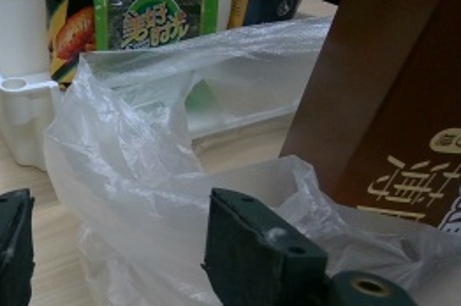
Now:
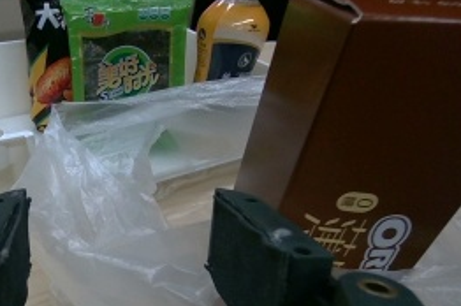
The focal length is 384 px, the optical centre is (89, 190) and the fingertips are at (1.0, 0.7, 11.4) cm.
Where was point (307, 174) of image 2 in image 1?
[398, 108]
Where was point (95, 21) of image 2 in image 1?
out of view
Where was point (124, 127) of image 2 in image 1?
[157, 79]
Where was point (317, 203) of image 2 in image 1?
[406, 143]
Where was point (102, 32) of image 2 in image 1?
out of view
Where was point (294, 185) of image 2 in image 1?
[380, 122]
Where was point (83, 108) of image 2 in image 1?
[113, 58]
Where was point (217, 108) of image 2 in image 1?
[262, 55]
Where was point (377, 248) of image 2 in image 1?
out of view
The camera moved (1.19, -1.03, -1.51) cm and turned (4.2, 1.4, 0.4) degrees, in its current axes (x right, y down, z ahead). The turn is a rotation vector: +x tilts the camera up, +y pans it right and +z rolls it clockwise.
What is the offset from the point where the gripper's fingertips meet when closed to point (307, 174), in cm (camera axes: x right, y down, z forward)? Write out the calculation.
Same point in image 1: (398, 108)
Lens distortion: small
With the camera's turn undone = (398, 108) rotated by (-4.2, -1.4, -0.4) degrees = (379, 136)
Shift in x = 379 − 307 = 72 px
Pixels from centre = 379 − 89 = 290 px
Depth = (focal length × move right − pixels from centre × move ahead) ÷ shift = (384 × 1.19 − 290 × (-1.51)) ÷ 72 = (456.96 − (-437.9)) ÷ 72 = 894.86 ÷ 72 = 12.4 cm
Right of the camera = (x − centre x) × depth ÷ focal length = (307 − 89) × 12.4 ÷ 384 = 7.0 cm
Down from the camera = (y − centre y) × depth ÷ focal length = (174 − 190) × 12.4 ÷ 384 = -0.5 cm
From the fingertips = (right, down, depth) − fingertips = (7.0, -0.5, 12.4) − (1.0, 0.7, 11.4) = (6.0, -1.2, 1.0) cm
Between the fingers? no
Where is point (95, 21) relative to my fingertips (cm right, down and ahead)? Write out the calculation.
Same point in image 1: out of view, so can't triangulate
Estimated depth ≈ 33.1 cm
Right of the camera = (x − centre x) × depth ÷ focal length = (95 − 89) × 33.1 ÷ 384 = 0.5 cm
Down from the camera = (y − centre y) × depth ÷ focal length = (21 − 190) × 33.1 ÷ 384 = -14.6 cm
From the fingertips = (right, down, depth) − fingertips = (0.5, -14.6, 33.1) − (1.0, 0.7, 11.4) = (-0.5, -15.3, 21.7) cm
Between the fingers? no
